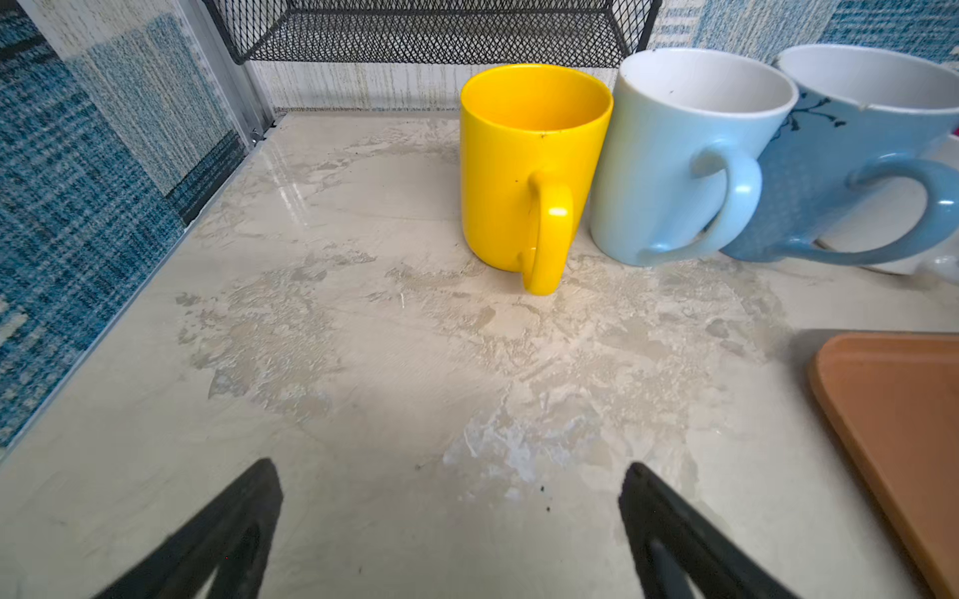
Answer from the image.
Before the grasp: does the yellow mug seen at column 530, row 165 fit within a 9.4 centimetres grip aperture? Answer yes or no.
yes
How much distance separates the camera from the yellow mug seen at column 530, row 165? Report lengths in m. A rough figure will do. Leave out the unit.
0.16
